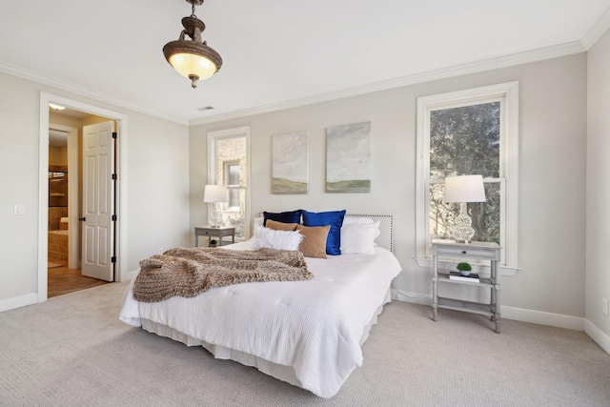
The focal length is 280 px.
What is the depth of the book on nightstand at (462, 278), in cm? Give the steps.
Endpoints: (448, 275), (479, 278)
Real size ≈ 30.1 cm
Size in pixels = √((479 - 448)² + (278 - 275)²) = 31 px
Distance from the camera = focal length · real size / size in pixels = 280 · 30.1 / 31 = 271.9 cm
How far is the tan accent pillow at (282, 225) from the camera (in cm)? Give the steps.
Endpoints: (265, 223), (297, 228)
Real size ≈ 38.8 cm
Size in pixels = √((297 - 265)² + (228 - 223)²) = 32 px
Distance from the camera = focal length · real size / size in pixels = 280 · 38.8 / 32 = 339.5 cm
